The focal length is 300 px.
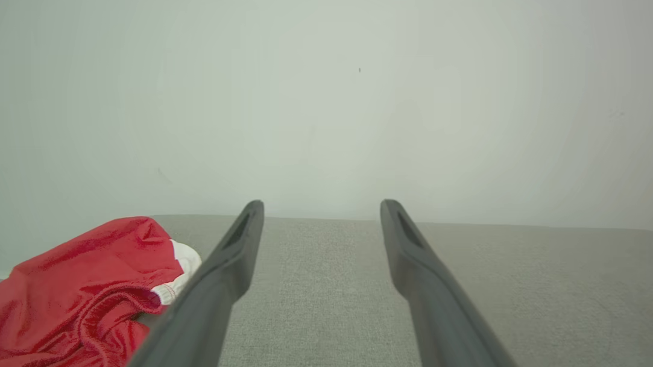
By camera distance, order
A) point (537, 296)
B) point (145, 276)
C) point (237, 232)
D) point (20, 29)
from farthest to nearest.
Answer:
point (20, 29), point (537, 296), point (145, 276), point (237, 232)

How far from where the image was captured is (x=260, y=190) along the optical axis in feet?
2.087

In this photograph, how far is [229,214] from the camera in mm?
651

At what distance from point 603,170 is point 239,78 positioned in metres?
0.801

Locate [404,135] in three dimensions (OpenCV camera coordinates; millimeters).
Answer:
(160, -97, 608)

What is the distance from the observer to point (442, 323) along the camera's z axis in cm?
6.4

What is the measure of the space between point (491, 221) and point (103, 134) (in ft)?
2.843

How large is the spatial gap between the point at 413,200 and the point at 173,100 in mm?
539

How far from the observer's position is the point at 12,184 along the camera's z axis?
61.9 centimetres

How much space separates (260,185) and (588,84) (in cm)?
69.5

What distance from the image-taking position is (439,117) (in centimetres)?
59.9

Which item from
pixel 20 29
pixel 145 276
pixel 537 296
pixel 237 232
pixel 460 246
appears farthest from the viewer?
pixel 20 29

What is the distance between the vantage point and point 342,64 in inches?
22.27

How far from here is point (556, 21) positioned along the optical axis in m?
0.554

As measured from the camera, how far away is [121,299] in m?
0.255

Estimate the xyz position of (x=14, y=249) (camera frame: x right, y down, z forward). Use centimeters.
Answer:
(-77.5, 16.3, 66.9)

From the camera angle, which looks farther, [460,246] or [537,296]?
[460,246]

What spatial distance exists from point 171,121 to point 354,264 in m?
0.473

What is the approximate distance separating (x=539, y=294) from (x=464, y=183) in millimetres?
351

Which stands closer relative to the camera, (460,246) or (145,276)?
(145,276)

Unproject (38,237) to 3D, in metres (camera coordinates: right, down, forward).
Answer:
(-0.693, 0.128, 0.660)

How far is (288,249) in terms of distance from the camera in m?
0.388

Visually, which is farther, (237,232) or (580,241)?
(580,241)
